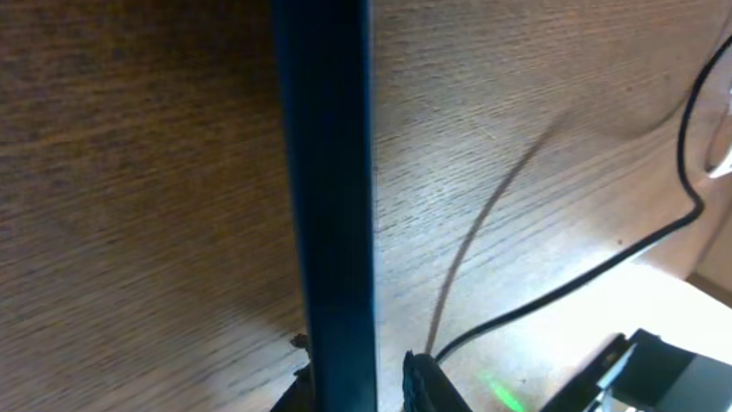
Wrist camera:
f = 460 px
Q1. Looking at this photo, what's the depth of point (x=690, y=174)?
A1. 41.2 centimeters.

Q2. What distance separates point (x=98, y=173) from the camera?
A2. 9.0 centimeters.

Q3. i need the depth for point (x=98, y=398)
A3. 11.4 centimeters.

